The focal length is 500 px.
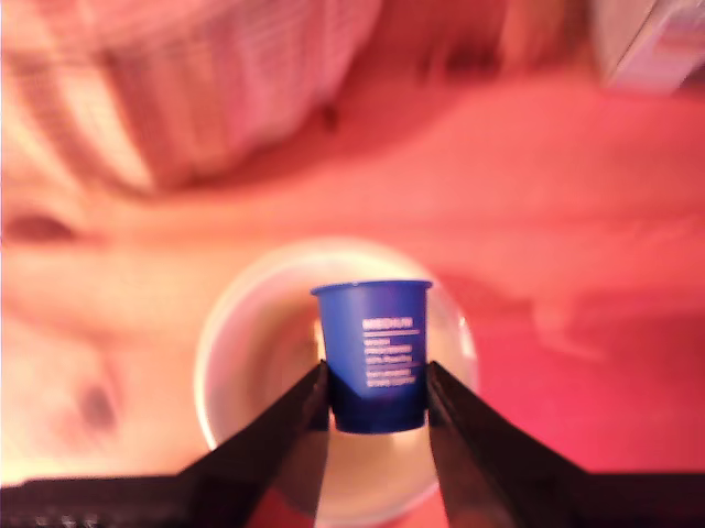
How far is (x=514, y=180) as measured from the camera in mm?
265

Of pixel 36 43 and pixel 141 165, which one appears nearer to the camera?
pixel 36 43

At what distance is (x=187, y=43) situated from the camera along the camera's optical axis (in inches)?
6.06

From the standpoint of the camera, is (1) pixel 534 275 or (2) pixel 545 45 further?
(2) pixel 545 45

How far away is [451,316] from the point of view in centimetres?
15.7

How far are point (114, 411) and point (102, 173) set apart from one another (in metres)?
0.101

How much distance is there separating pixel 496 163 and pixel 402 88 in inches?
2.63

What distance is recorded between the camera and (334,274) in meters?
0.170

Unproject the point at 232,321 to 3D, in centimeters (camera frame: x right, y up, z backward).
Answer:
(-3.9, -1.7, -15.6)

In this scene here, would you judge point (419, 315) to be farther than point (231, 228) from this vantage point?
No

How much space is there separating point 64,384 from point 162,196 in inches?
3.79

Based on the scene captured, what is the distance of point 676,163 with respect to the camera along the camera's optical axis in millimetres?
276

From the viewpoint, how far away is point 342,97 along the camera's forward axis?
27.3cm

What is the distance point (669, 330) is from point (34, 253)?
306mm

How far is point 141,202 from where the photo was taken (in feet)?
0.803

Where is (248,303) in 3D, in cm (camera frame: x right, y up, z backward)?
(-3.4, -1.1, -15.9)

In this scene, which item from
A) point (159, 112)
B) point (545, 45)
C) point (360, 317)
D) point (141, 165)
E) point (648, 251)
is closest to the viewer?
point (360, 317)

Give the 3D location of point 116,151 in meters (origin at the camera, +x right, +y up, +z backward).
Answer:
(-0.090, 0.044, -0.187)

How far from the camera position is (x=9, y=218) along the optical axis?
23.7 cm

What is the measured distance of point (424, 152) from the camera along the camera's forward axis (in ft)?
0.873

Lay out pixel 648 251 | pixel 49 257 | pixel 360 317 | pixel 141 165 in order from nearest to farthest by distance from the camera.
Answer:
pixel 360 317
pixel 141 165
pixel 49 257
pixel 648 251

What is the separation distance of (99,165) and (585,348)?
0.229 m

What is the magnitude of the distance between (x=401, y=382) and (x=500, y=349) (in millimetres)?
134
